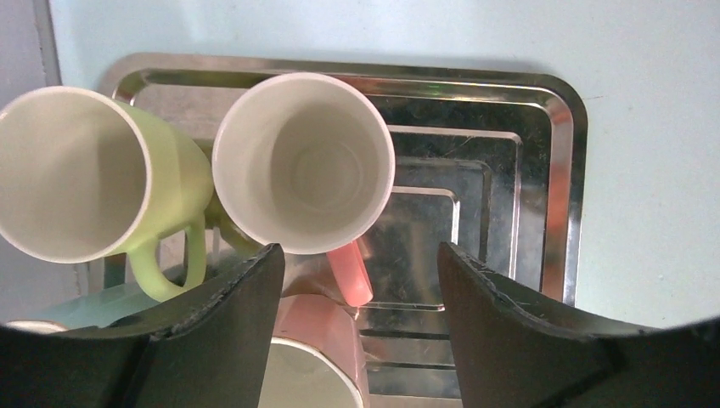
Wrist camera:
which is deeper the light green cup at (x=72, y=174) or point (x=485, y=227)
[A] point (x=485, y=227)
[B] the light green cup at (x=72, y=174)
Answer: A
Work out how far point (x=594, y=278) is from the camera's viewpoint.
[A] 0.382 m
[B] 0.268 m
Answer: B
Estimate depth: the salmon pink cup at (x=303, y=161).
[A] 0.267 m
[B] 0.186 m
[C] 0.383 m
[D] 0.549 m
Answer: A
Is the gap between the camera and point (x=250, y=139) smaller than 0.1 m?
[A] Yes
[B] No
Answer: B
